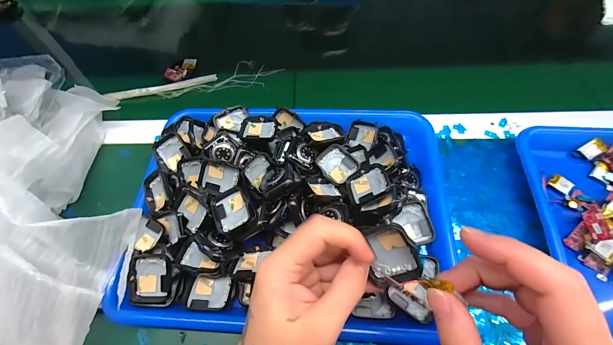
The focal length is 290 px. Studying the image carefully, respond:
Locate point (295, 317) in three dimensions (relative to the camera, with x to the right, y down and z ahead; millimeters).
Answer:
(-7, 88, 174)

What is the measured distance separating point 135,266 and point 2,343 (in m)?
0.117

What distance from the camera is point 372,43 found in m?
0.998

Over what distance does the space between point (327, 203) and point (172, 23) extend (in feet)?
2.512

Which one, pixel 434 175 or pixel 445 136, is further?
pixel 445 136

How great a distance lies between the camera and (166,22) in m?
0.767

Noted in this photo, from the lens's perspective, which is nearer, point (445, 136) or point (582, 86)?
point (445, 136)

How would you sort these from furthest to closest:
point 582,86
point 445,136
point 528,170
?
point 582,86
point 445,136
point 528,170

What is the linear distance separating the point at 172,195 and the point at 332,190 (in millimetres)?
170

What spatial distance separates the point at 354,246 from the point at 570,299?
99 millimetres

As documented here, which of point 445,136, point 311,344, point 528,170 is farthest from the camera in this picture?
point 445,136

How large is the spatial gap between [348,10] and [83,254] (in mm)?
848

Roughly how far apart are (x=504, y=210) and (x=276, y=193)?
250 millimetres

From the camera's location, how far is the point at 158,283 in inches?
10.75

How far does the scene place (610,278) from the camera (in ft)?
0.892

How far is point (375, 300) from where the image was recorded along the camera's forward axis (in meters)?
0.275

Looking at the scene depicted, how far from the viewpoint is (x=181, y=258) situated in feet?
0.898

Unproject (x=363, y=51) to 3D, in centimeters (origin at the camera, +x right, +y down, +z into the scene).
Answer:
(20.2, -42.9, 101.7)

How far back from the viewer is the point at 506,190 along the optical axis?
1.076 ft

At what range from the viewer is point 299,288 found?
180 millimetres

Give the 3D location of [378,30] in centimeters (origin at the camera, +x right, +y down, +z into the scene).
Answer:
(24.4, -48.2, 97.7)

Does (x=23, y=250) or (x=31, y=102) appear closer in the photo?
(x=23, y=250)

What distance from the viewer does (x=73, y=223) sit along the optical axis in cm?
25.4
